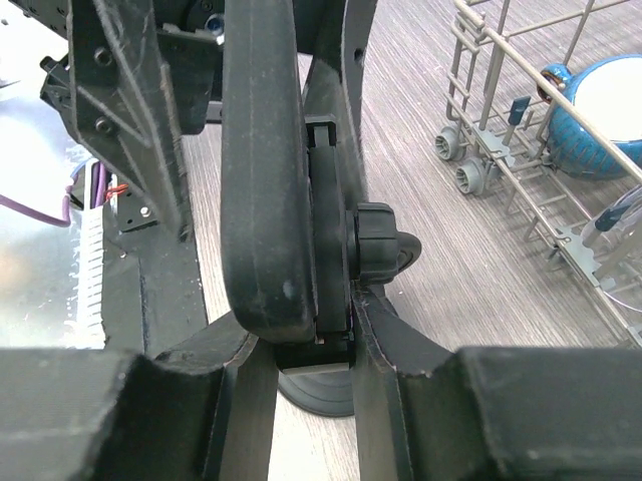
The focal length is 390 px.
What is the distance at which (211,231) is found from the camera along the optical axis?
1.350 feet

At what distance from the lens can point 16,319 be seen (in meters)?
0.395

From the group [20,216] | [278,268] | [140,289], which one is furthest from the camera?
[20,216]

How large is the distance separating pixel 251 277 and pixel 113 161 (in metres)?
0.138

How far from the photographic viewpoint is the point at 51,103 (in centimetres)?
36.4

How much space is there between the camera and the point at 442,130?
1.293ft

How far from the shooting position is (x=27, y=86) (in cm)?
62.2

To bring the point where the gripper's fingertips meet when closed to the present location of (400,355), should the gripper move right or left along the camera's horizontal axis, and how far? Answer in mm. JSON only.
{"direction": "right", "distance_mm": 18}

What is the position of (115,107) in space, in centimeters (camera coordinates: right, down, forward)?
(-8.6, -5.5, 16.2)

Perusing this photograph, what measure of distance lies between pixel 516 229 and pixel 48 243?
49.4 centimetres

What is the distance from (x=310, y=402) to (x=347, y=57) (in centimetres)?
23.9

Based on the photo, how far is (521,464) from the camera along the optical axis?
2.8 cm

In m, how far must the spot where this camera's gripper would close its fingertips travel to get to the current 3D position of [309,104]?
0.107

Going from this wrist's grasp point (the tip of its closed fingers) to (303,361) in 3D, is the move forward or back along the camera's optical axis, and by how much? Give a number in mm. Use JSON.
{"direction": "back", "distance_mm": 38}

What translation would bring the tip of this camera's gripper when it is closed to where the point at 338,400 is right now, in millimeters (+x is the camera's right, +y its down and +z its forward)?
(15, 103, 147)

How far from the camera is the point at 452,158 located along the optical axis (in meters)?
0.395

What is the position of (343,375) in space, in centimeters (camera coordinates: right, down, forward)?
(1.6, 10.5, 30.3)

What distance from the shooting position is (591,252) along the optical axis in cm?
24.8

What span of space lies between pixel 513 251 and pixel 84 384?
1.195ft

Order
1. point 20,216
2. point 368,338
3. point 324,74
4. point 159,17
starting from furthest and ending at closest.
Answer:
point 20,216 → point 324,74 → point 159,17 → point 368,338

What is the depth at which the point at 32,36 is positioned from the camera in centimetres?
61.3

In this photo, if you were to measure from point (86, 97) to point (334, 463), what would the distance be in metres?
0.275

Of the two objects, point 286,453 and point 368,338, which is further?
point 286,453

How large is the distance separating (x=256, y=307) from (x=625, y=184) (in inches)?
16.36

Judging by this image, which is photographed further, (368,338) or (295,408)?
(295,408)

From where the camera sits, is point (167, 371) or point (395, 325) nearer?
point (167, 371)

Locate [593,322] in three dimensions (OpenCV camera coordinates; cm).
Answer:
(21.1, 6.4, 30.3)
